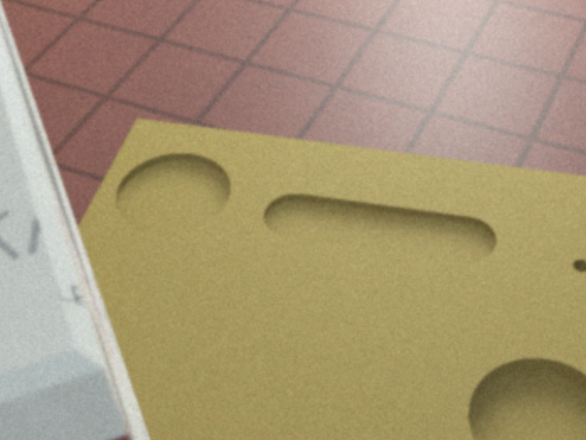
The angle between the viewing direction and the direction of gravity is 44°.
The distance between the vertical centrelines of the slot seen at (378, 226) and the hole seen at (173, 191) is 6.5 cm.
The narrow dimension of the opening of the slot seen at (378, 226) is 1.9 cm.
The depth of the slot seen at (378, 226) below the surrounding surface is 0.3 cm.
